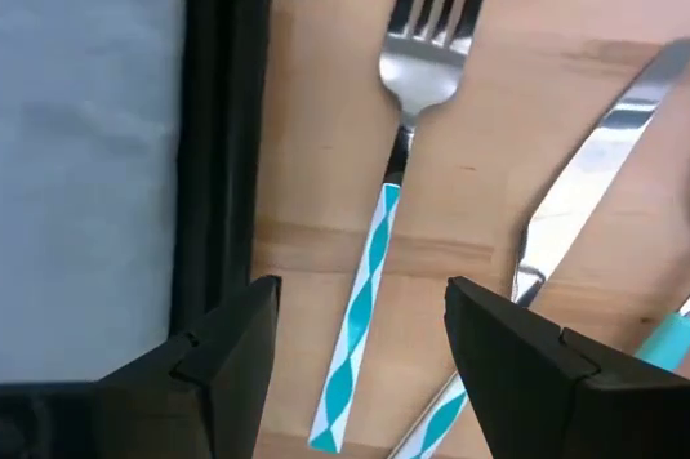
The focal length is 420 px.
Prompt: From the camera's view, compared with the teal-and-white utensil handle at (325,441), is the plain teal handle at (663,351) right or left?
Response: Right

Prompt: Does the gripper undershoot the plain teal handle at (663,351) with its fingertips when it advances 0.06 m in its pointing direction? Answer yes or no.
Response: No

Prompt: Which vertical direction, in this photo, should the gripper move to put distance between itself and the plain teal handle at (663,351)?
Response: Up

